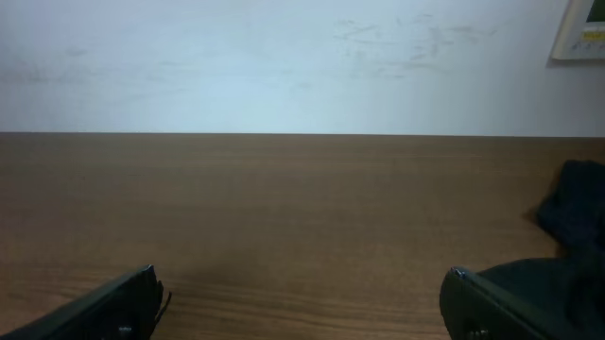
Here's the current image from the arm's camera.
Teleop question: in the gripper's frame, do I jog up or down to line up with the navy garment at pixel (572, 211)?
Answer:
Down.
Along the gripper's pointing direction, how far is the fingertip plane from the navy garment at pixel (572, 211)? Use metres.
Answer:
0.228 metres.
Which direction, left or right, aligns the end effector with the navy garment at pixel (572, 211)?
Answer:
Right.
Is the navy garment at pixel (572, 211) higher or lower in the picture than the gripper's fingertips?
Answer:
Higher.
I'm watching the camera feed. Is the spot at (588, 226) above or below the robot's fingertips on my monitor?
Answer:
Above.
